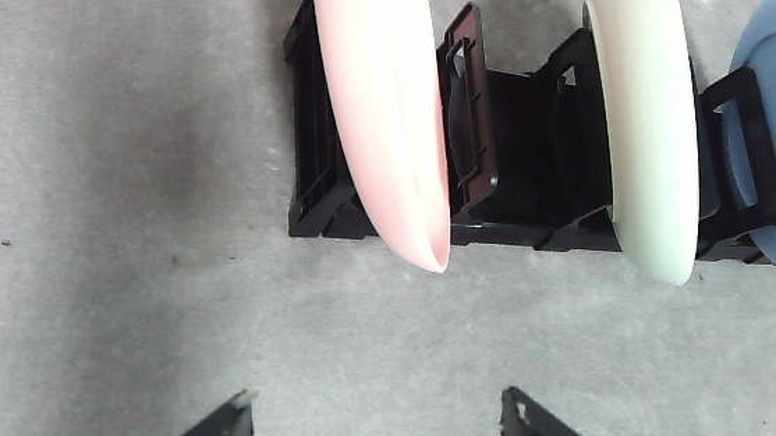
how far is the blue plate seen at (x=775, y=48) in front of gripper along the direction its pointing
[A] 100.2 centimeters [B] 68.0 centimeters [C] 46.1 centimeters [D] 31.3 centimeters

D

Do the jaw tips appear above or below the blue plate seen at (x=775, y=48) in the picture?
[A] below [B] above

A

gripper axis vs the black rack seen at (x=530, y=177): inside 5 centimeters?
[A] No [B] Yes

A

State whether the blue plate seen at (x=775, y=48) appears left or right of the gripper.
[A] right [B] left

A

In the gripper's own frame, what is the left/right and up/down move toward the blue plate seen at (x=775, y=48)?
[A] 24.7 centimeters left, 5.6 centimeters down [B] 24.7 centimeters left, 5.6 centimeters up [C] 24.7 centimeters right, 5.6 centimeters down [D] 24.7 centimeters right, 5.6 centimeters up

D

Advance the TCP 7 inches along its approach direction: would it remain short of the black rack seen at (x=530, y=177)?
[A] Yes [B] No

A

